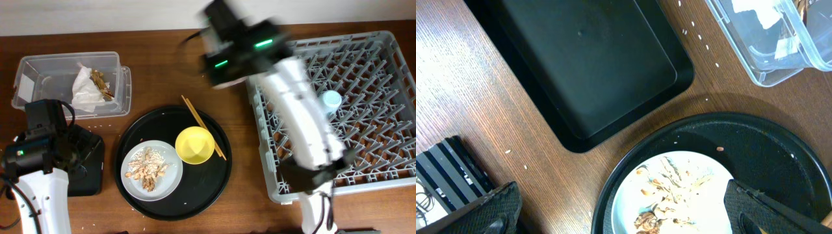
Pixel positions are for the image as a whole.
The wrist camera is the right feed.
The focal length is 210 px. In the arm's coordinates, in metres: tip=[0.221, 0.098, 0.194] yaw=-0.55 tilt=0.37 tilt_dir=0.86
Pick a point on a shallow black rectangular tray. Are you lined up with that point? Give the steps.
Shallow black rectangular tray: at (585, 72)
Where the gripper would land: (615, 130)
Gap right in the image ≈ -0.040 m
Gap up in the image ≈ 0.077 m
Image right, in the arm's axes = (cos(yaw), sin(yaw)) = (cos(-0.55), sin(-0.55)) = (0.853, -0.523)
Image up, in the arm's axes = (-sin(yaw), cos(yaw)) = (0.523, 0.853)
Move = gap right × image right + gap up × image up = -0.040 × (0.853, -0.523) + 0.077 × (0.523, 0.853) = (0.006, 0.087) m
Target = tip + move = (0.221, 0.098) + (0.006, 0.087) = (0.227, 0.185) m
Length of the move = √(0.006² + 0.087²) = 0.087 m
Lined up (within 0.02 m)? 0.087 ≥ 0.02, so no
